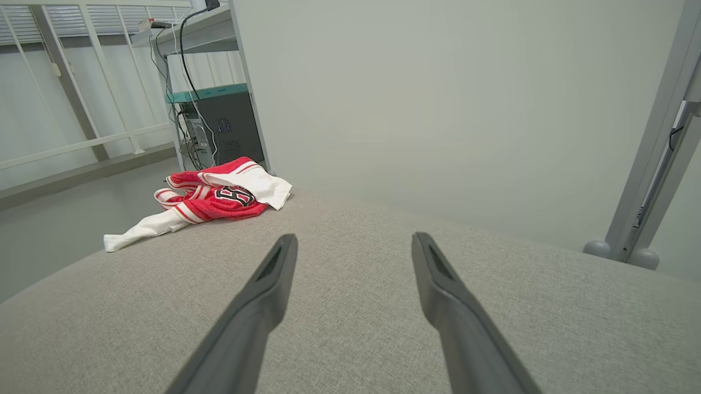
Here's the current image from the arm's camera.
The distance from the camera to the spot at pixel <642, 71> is 40.7 cm.
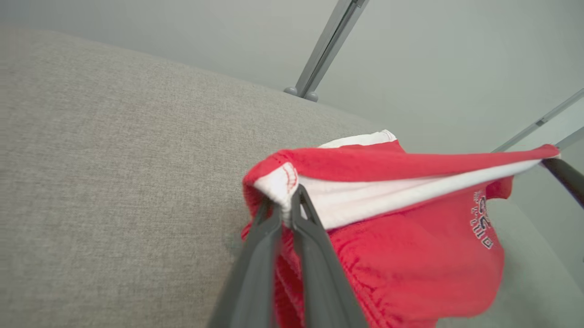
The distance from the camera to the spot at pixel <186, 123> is 19.6 cm.
